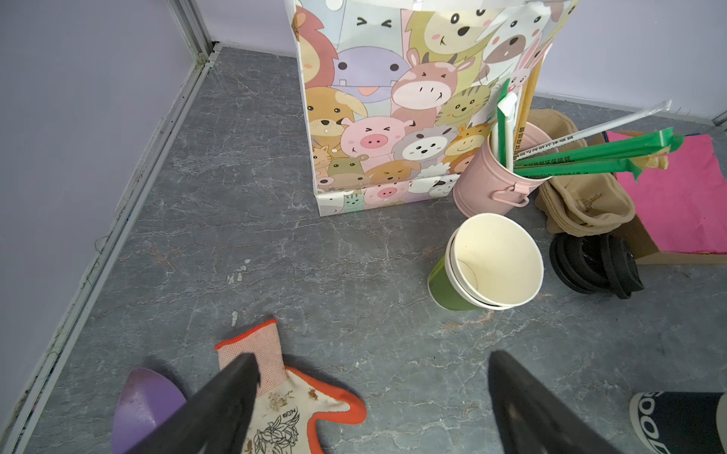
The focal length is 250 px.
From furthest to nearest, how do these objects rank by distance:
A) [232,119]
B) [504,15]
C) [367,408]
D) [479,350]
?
1. [232,119]
2. [479,350]
3. [367,408]
4. [504,15]

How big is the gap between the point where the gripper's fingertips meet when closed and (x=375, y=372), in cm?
24.3

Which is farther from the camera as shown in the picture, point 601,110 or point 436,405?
point 601,110

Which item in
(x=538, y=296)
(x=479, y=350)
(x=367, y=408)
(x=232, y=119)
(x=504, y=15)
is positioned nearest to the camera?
(x=504, y=15)

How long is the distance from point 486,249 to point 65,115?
1.798 ft

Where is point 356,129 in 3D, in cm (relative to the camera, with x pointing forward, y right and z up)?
(23.1, -0.9, 8.0)

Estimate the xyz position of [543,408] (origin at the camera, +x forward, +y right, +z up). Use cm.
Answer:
(6.8, 4.7, -4.6)

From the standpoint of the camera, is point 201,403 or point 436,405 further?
point 436,405

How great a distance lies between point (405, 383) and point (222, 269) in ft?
0.884

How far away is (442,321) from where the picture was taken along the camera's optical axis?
33.9cm

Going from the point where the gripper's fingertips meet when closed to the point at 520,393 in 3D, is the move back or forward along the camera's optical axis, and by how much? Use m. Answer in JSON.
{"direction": "back", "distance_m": 0.020}

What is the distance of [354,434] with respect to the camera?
282 mm

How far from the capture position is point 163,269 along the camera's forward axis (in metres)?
0.331

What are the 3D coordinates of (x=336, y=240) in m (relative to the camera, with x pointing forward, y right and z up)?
(0.371, -0.044, -0.022)

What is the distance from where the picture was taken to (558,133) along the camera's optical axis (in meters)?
0.437

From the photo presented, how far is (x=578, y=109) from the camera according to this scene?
0.547 meters

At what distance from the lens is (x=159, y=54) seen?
17.73 inches

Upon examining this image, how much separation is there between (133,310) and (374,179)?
32.9 centimetres

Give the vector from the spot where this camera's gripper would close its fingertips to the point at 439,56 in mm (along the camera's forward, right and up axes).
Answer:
(82, 50, 160)

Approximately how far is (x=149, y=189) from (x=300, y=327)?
295mm

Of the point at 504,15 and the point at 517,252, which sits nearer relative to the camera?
the point at 504,15

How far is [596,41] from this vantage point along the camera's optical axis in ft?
1.590

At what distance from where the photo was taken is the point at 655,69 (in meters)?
0.519

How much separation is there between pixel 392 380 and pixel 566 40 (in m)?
0.641

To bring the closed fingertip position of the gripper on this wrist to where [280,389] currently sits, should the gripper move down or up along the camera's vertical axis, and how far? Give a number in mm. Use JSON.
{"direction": "down", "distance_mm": 117}

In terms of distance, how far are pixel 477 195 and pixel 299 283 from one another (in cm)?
27.4

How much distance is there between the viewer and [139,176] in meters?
0.426
